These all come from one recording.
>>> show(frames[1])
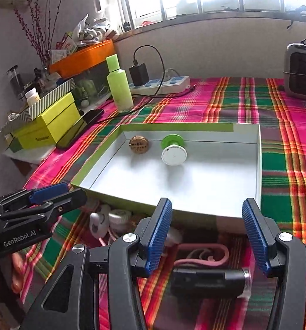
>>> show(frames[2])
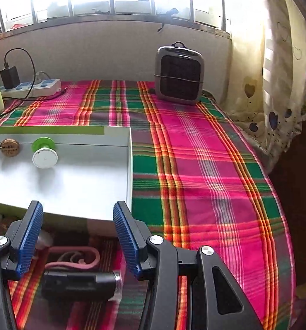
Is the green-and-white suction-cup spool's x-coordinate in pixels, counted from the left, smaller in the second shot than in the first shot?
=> yes
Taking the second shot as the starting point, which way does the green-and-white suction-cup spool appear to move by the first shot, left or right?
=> right
